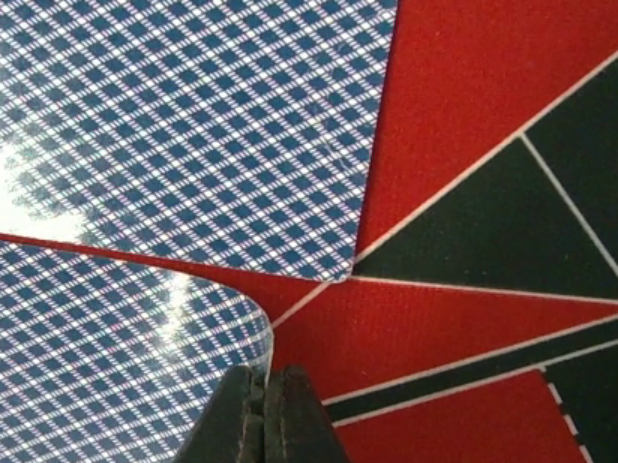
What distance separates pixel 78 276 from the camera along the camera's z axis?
100 mm

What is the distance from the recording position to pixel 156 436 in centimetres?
10.9

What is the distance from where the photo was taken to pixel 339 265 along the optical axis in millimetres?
104

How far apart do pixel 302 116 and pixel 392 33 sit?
2.1 centimetres

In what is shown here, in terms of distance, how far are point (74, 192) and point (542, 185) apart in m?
0.083

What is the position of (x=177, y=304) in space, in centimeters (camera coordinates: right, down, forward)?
(-2.3, 1.3, 10.3)

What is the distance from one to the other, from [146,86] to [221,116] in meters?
0.014

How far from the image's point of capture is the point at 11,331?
0.102 m

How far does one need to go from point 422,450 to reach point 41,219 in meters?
0.084

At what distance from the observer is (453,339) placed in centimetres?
11.4

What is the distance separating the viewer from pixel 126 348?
0.341ft

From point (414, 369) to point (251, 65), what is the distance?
6.4 centimetres

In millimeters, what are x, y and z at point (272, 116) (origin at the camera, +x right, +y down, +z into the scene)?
(-6, -20, 99)

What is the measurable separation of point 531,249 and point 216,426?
68 mm

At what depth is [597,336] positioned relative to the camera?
0.385 ft

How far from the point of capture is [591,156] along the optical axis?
0.356ft

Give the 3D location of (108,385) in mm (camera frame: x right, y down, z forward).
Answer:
(-36, 28, 106)

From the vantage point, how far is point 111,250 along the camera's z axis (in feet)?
0.326
